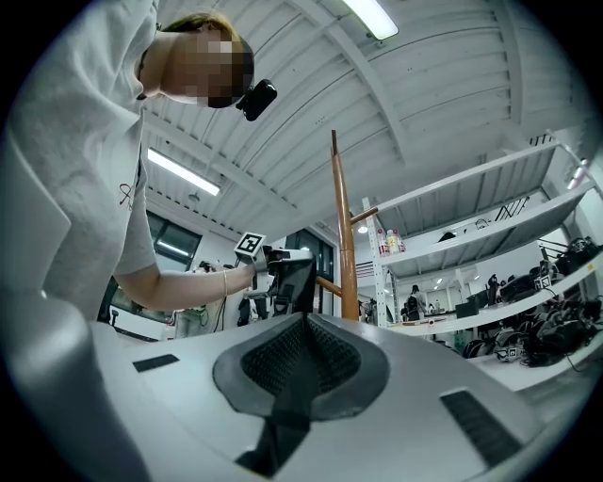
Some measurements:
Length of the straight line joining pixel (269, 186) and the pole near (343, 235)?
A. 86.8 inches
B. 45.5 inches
A. 86.8 inches
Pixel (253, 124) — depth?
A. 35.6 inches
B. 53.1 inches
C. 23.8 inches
B. 53.1 inches
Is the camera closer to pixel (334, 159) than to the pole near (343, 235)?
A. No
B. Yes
A. No
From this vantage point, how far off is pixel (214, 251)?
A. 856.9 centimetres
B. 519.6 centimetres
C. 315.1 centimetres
C. 315.1 centimetres
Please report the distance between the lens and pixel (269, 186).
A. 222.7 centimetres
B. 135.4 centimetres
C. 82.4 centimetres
A. 222.7 centimetres
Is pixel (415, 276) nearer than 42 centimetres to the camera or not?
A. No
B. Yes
A. No
